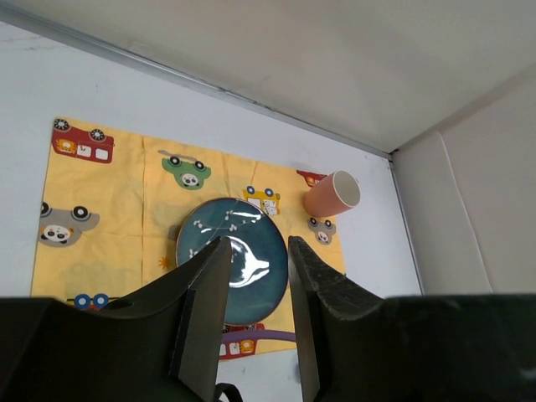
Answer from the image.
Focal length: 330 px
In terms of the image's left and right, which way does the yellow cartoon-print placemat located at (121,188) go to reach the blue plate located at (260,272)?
Right.
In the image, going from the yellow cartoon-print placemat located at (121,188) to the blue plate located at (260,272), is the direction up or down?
Down.
